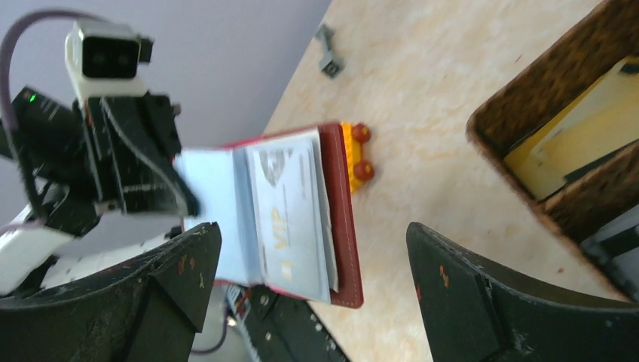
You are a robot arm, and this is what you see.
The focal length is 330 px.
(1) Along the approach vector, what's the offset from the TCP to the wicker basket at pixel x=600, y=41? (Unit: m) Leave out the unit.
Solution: 0.155
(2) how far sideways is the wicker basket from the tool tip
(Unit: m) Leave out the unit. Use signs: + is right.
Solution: 0.214
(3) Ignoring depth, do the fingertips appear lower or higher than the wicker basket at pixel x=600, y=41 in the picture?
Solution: lower
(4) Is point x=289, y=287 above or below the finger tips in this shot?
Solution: below
